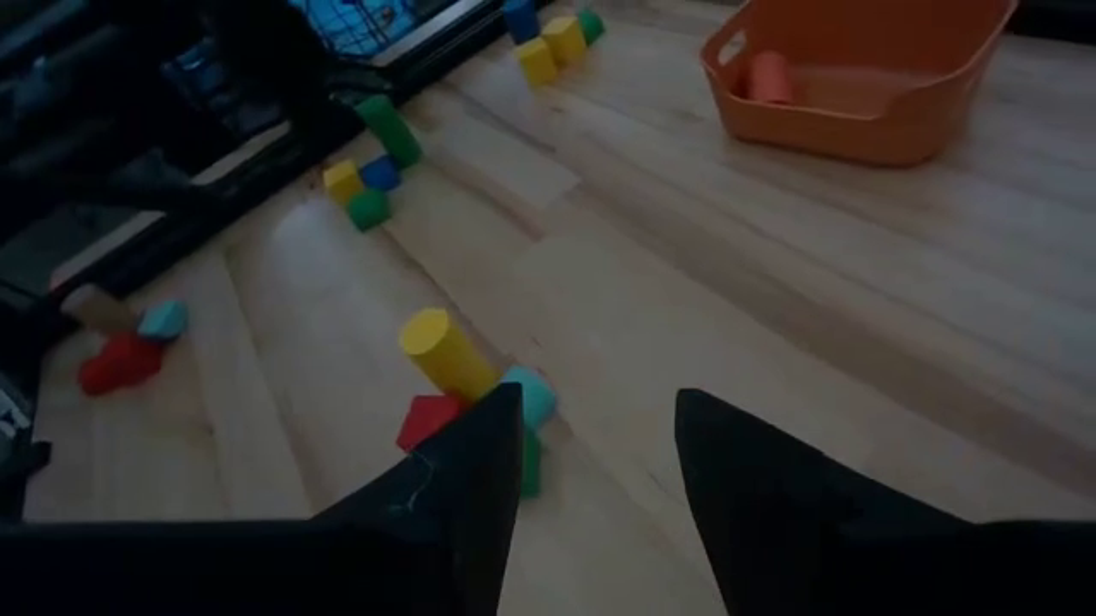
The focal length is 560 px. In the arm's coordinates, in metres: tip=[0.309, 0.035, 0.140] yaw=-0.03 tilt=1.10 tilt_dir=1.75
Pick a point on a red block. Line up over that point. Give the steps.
Red block: pixel (435, 409)
Going straight down, the gripper lands at: (727, 593)
Offset right in the image: about -0.127 m
Offset up in the image: about 0.090 m
Image right, in the arm's axes = (cos(yaw), sin(yaw)) = (cos(-0.03), sin(-0.03)) = (1.000, -0.030)
Image up, in the arm's axes = (-sin(yaw), cos(yaw)) = (0.030, 1.000)
Move = offset right * image right + offset up * image up = -0.127 * (1.000, -0.030) + 0.090 * (0.030, 1.000) = (-0.124, 0.094) m
Target = tip + move = (0.309, 0.035) + (-0.124, 0.094) = (0.185, 0.129) m
Length of the move = sqrt((-0.124)^2 + 0.094^2) = 0.156 m
Lined up already (within 0.02 m)? 0.156 >= 0.02, so no
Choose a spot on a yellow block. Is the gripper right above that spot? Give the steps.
Yellow block: pixel (435, 343)
Going straight down, the gripper lands at: (727, 593)
Offset right in the image: about -0.113 m
Offset up in the image: about 0.111 m
Image right, in the arm's axes = (cos(yaw), sin(yaw)) = (cos(-0.03), sin(-0.03)) = (1.000, -0.030)
Image up, in the arm's axes = (-sin(yaw), cos(yaw)) = (0.030, 1.000)
Move = offset right * image right + offset up * image up = -0.113 * (1.000, -0.030) + 0.111 * (0.030, 1.000) = (-0.110, 0.114) m
Target = tip + move = (0.309, 0.035) + (-0.110, 0.114) = (0.199, 0.149) m
Length of the move = sqrt((-0.110)^2 + 0.114^2) = 0.158 m
Lined up (within 0.02 m)? 0.158 >= 0.02, so no
